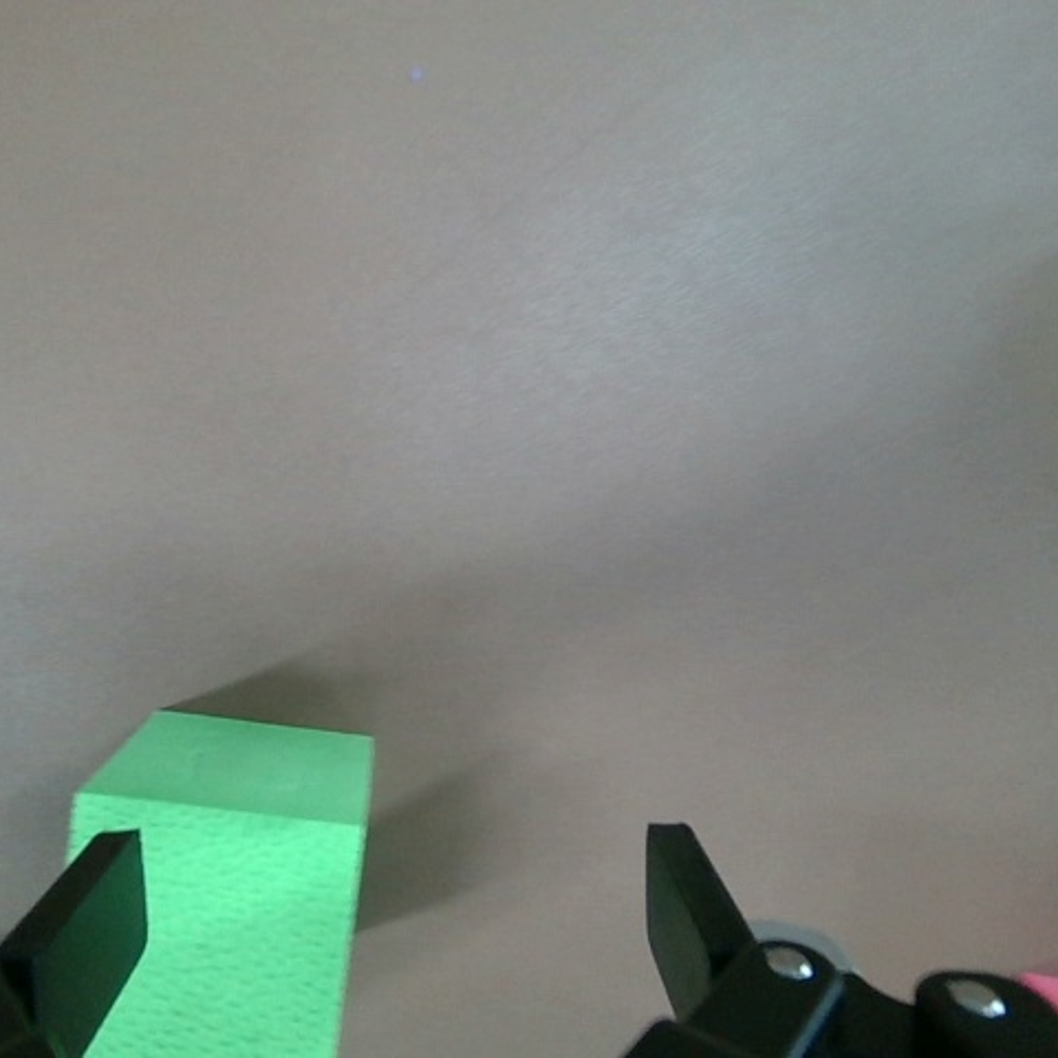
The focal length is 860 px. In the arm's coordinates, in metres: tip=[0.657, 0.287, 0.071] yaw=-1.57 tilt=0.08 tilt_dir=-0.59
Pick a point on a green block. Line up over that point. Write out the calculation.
Green block: pixel (217, 882)
Spot straight below the gripper: (399, 733)
Error right in the image ≈ -0.037 m
Error up in the image ≈ -0.013 m
Image right, in the arm's axes = (cos(yaw), sin(yaw)) = (cos(-1.57), sin(-1.57)) = (0.001, -1.000)
Image up, in the arm's axes = (-sin(yaw), cos(yaw)) = (1.000, 0.001)
Move = error right × image right + error up × image up = -0.037 × (0.001, -1.000) + (-0.013) × (1.000, 0.001) = (-0.013, 0.037) m
Goal = tip + move = (0.657, 0.287) + (-0.013, 0.037) = (0.644, 0.324) m
Distance to move = √((-0.013)² + 0.037²) = 0.039 m
Already lined up (within 0.02 m)? 0.039 ≥ 0.02, so no
